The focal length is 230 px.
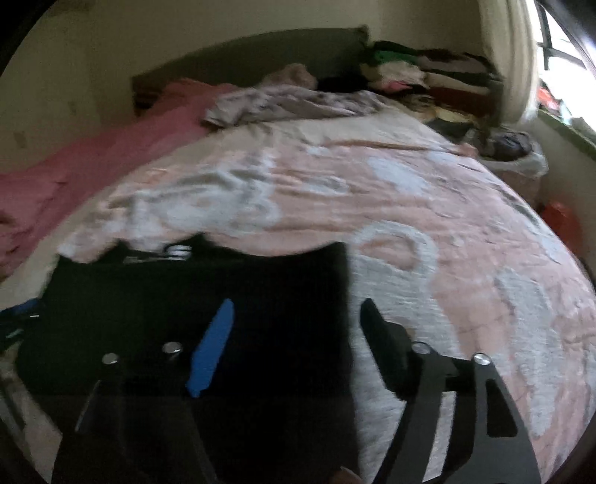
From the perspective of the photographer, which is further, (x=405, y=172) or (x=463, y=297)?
(x=405, y=172)

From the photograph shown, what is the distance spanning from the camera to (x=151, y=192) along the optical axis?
15.06 inches

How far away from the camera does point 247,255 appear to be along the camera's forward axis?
21.3cm

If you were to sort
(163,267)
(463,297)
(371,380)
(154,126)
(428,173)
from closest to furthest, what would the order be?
(371,380), (463,297), (163,267), (428,173), (154,126)

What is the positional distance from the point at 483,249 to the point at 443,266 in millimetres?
70

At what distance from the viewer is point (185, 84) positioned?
121.0 centimetres

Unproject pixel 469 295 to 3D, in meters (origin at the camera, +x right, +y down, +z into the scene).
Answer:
(0.152, 0.045, 0.155)

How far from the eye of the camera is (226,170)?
1.274 feet

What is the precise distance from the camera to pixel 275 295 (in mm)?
162

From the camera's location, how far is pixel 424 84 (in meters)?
0.998

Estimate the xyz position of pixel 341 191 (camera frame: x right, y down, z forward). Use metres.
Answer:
(0.062, -0.072, 0.306)

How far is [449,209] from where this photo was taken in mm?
254

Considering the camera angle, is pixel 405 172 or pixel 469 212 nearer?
pixel 469 212

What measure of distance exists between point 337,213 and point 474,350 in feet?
0.675

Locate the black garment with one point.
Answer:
(187, 316)

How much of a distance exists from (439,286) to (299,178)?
25.8 centimetres

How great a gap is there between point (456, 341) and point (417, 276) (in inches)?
2.74

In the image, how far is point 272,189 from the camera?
32.6 cm
